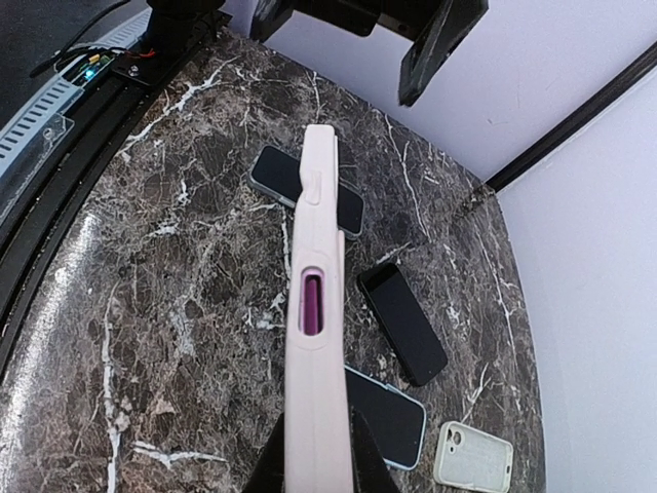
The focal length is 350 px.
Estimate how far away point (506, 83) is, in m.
0.607
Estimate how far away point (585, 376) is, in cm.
45.7
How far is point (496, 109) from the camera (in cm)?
65.8
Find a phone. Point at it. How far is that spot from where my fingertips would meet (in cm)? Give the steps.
Where the fingertips would meet: pixel (319, 425), depth: about 9.4 cm
Phone: pixel (404, 324), depth: about 38.8 cm
Ahead = object depth - fingertip depth = 38.8 - 9.4 = 29.4 cm
Right of the fingertips: about 9.8 cm
Down from the fingertips: about 3.6 cm
Distance = sqrt(ahead^2 + right^2 + down^2) = sqrt(29.4^2 + 9.8^2 + 3.6^2) = 31.2 cm
